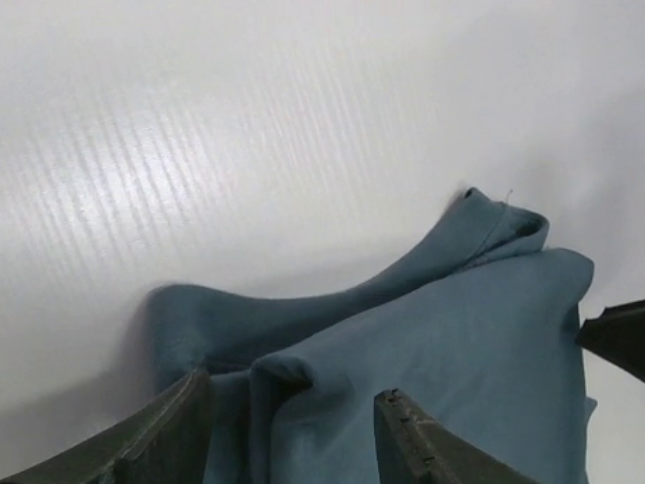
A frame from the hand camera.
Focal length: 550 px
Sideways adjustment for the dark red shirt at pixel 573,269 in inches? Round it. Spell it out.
not found

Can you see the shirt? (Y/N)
Y

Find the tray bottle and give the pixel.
can't see any tray bottle

